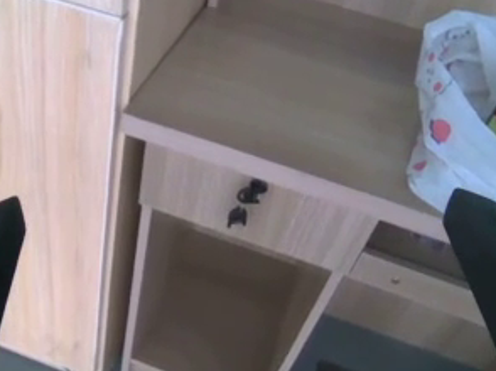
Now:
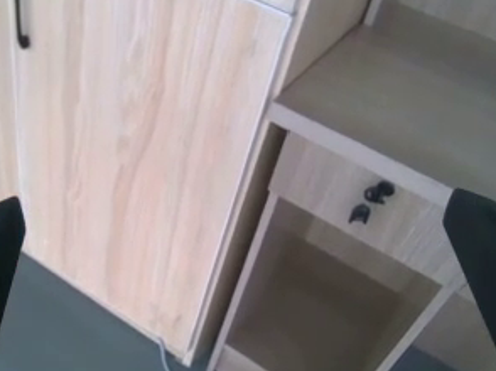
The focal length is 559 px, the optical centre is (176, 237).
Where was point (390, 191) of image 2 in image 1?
[263, 189]
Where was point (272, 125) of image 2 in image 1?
[128, 138]
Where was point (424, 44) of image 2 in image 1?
[272, 20]
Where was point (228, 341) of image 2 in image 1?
[134, 356]
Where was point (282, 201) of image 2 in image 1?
[156, 213]
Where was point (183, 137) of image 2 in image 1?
[35, 162]
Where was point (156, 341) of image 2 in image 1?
[60, 369]
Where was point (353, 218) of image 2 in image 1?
[231, 221]
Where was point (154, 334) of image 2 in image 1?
[56, 364]
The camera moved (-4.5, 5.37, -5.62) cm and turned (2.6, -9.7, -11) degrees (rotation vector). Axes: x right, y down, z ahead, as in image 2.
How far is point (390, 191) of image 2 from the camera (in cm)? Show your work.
Same point in image 1: (263, 189)
Lens distortion: small
Corrected for the turn = (263, 189) rotated by (-2.6, 9.7, 11) degrees = (368, 240)
Parallax in y = 240 - 191 = 49 px
Pixels from centre = 240 - 237 = 3 px
Depth = (focal length × move down - pixels from centre × move ahead) / parallax = (559 × 5.37 - 3 × (-5.62)) / 49 = (3001.83 - (-16.86)) / 49 = 3018.69 / 49 = 61.6 cm
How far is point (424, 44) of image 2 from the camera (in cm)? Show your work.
Same point in image 1: (272, 20)
Lens distortion: small
Corrected for the turn = (272, 20) rotated by (-2.6, 9.7, 11) degrees = (410, 71)
Parallax in y = 71 - 44 = 27 px
Pixels from centre = 71 - 237 = -166 px
Depth = (focal length × move down - pixels from centre × move ahead) / parallax = (559 × 5.37 - (-166) × (-5.62)) / 27 = (3001.83 - 932.92) / 27 = 2068.91 / 27 = 76.6 cm
